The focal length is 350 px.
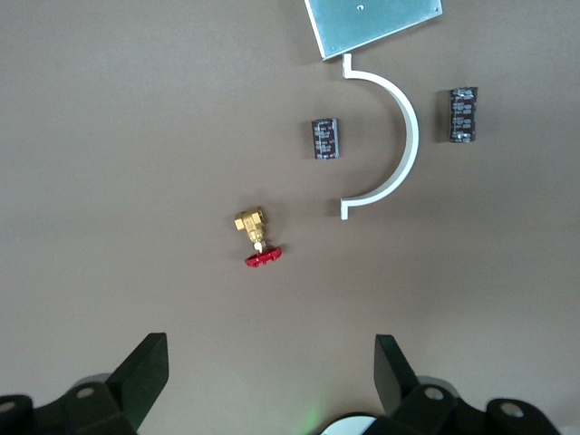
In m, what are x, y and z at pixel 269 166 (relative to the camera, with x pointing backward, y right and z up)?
(-0.459, -0.030, 0.072)

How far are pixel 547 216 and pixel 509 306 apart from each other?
148 millimetres

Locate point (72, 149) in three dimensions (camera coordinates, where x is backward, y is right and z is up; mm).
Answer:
(-454, -287, 93)

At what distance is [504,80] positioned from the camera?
41.7cm

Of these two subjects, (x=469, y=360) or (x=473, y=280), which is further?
(x=469, y=360)

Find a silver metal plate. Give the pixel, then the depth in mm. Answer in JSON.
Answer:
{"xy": [372, 23], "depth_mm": 363}

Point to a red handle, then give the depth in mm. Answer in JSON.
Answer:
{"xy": [264, 257], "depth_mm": 465}

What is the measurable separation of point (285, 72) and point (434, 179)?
235mm

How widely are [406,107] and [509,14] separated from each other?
0.498 ft

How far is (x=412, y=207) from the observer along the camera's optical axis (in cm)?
47.7

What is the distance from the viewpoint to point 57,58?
0.415 meters

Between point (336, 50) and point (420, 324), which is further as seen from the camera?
point (420, 324)

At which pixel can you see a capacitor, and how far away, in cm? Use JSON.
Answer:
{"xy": [325, 139], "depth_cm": 41.8}

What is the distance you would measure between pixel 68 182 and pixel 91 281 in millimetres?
153

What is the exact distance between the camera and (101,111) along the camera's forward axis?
17.21 inches

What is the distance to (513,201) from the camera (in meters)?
0.471

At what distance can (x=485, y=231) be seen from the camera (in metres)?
0.487

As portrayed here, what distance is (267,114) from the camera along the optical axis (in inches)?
17.16

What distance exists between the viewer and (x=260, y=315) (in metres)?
0.543

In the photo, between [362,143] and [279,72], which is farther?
[362,143]

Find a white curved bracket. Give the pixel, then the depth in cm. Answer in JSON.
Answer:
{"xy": [412, 140], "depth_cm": 42.0}
